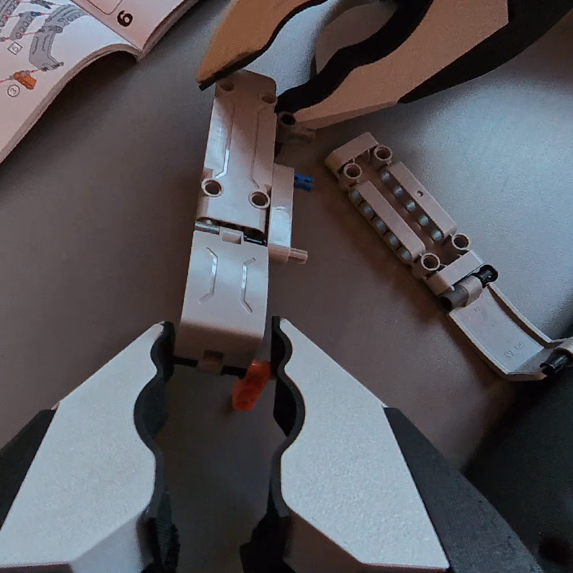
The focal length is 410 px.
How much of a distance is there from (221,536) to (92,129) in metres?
0.17

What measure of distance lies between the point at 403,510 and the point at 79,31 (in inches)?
8.10

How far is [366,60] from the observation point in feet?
0.57

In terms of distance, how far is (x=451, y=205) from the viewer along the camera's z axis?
197 mm

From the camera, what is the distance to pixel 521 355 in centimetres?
16.8

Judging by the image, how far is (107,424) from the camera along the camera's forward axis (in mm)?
81

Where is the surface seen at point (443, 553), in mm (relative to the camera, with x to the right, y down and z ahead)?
(24, 42, 62)

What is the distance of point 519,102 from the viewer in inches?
8.89

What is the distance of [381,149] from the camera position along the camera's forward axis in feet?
0.63

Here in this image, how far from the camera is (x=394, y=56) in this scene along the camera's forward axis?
0.17m

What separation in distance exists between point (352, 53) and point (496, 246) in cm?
9.4

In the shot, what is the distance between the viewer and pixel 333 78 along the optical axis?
17.6 centimetres

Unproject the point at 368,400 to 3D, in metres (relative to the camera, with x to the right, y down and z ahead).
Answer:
(0.018, 0.027, 0.097)

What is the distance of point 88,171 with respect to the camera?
0.564 ft

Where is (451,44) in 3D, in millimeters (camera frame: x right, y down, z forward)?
(56, -83, 178)

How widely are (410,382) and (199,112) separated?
0.472 feet

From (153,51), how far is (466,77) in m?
0.13
